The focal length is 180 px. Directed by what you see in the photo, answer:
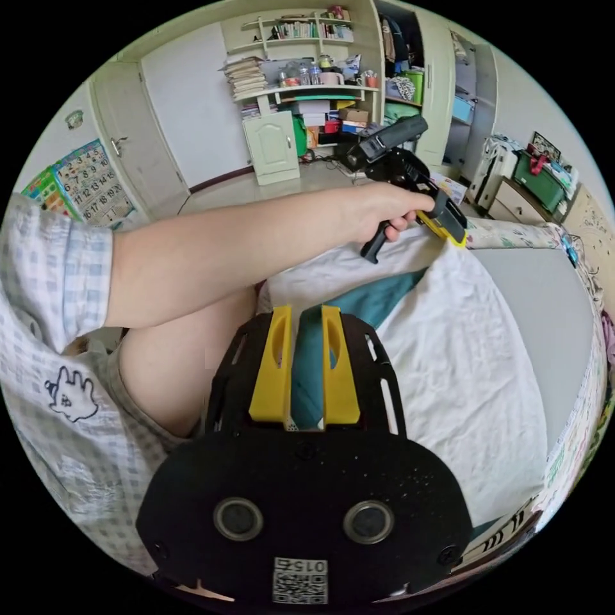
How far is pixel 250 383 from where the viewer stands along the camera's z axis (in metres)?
0.069

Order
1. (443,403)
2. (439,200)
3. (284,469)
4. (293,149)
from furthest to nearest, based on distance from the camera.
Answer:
1. (293,149)
2. (439,200)
3. (443,403)
4. (284,469)

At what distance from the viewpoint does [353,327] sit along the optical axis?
0.321ft

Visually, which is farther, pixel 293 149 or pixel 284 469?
pixel 293 149

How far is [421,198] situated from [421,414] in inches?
8.88

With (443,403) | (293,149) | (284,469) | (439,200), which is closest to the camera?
(284,469)

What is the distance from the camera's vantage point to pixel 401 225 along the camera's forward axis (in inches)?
7.55

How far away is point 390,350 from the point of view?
0.156 metres

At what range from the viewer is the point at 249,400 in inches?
2.46

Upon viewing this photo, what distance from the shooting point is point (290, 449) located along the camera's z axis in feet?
0.144

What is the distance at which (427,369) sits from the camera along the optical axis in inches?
5.58

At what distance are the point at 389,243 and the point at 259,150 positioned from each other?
1.741 m

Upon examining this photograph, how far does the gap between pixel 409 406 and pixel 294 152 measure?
194.8 cm

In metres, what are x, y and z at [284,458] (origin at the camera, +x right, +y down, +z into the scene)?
(-0.007, 0.043, 0.041)

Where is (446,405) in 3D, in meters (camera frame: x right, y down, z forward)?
(0.128, 0.087, 0.123)

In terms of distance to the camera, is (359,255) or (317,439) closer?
(317,439)

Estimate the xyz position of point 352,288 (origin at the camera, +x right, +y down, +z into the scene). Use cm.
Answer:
(5.0, -2.4, 19.4)

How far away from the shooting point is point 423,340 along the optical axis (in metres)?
0.156

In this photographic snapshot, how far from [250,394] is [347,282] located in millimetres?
166

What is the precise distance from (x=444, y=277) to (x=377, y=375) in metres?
0.201

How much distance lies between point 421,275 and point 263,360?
0.211 m

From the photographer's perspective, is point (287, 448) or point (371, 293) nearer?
point (287, 448)

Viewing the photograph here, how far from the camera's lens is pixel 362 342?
0.288 feet
